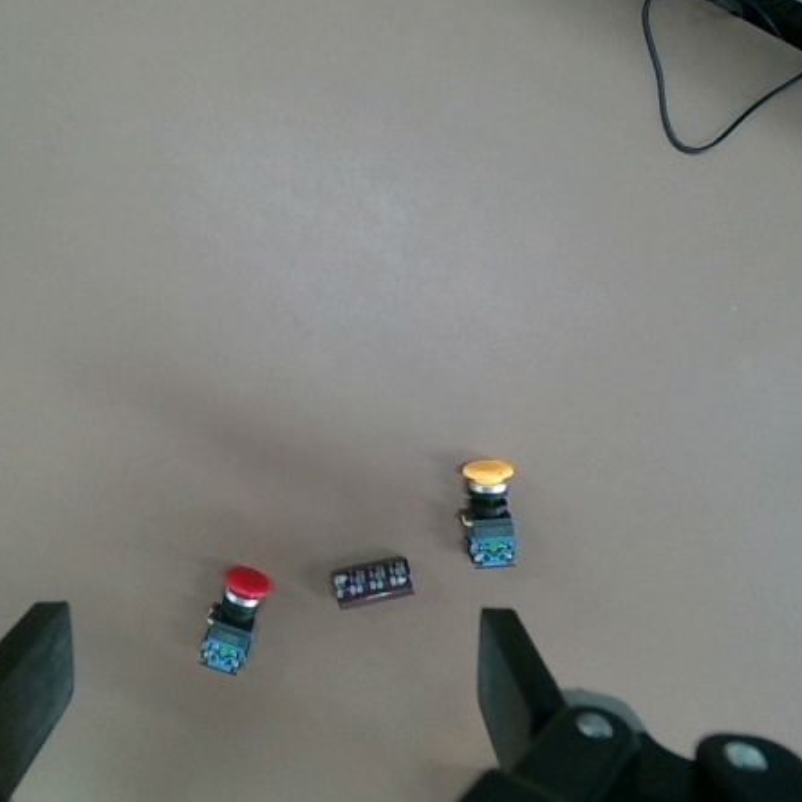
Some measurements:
Query: In the left-right direction, how far is the red-capped button at pixel (244, 584) from the fingers?
A) 2.0 inches to the left
B) 2.0 inches to the right
Result: A
Query: how far to the orange-yellow button at pixel (486, 472) from the fingertips
A) 23.3 inches
B) 15.8 inches
Result: B
Query: Estimate depth: the red-capped button at pixel (244, 584).
A) 21.9 inches
B) 31.5 inches
Result: A
